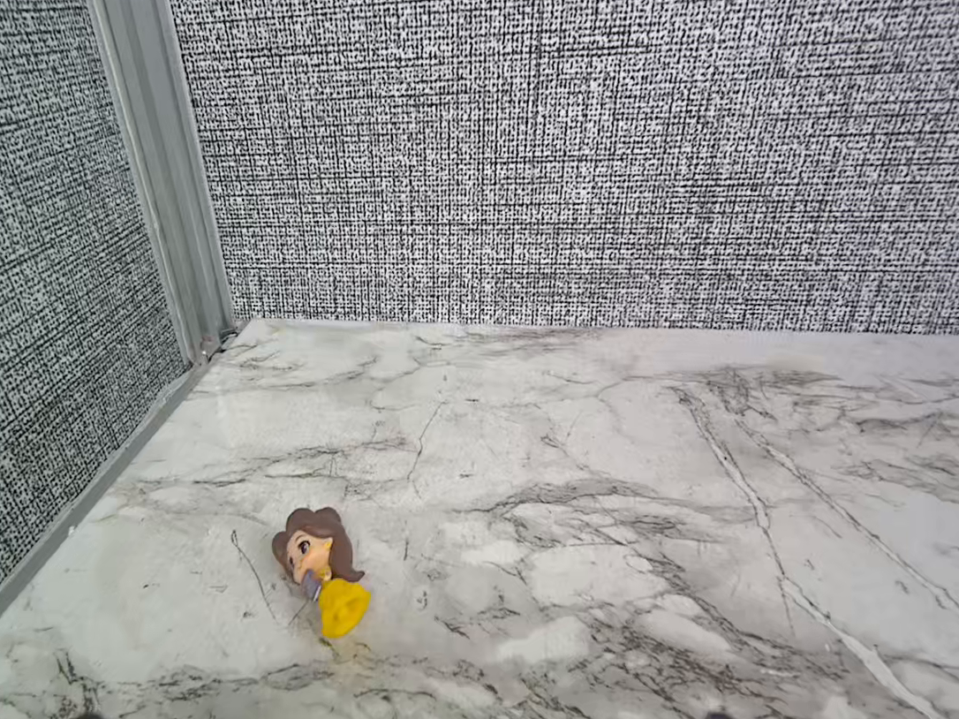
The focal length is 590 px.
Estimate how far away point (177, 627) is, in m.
0.26
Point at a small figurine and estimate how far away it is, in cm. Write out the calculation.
Pixel: (314, 548)
Opposite edges: (292, 512), (359, 620)
Apparent span = √((359 − 292)² + (620 − 512)²) = 127 px
Physical span ≈ 5.2 cm
Depth = focal length × physical span / apparent span = 590 × 5.2 / 127 = 24.2 cm
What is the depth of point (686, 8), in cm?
39.7
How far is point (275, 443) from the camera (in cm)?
36.4
